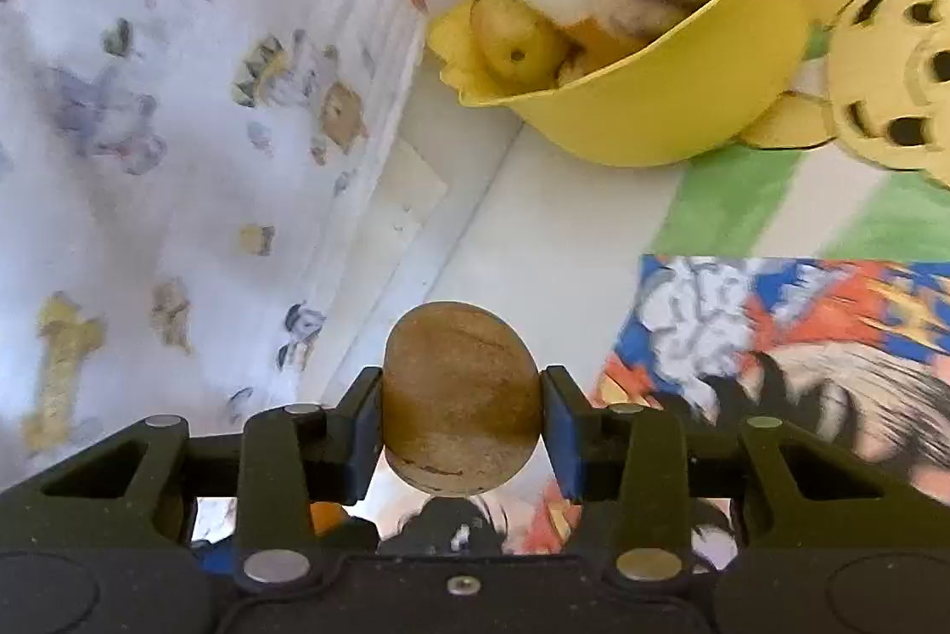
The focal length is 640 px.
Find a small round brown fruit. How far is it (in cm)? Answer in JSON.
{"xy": [458, 378], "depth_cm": 12.9}
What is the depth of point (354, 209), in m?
0.32
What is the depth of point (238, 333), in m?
0.29
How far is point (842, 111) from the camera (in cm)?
25.9
